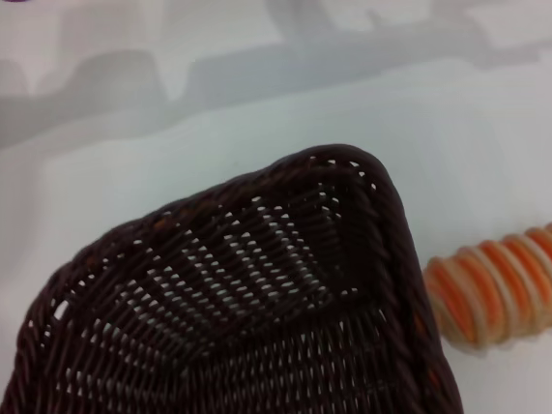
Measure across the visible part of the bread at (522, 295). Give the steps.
True size ≈ 6.0 cm
Edge pixels: (506, 236), (533, 334)
Apparent size = √((533 − 506)² + (334 − 236)²) = 102 px
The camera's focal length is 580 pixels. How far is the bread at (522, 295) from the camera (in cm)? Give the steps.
Depth = focal length × true size / apparent size = 580 × 6.0 / 102 = 34.1 cm
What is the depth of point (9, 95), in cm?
45.2
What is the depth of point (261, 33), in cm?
48.8
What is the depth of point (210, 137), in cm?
43.6
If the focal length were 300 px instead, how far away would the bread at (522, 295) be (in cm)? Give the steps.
Depth = focal length × true size / apparent size = 300 × 6.0 / 102 = 17.6 cm
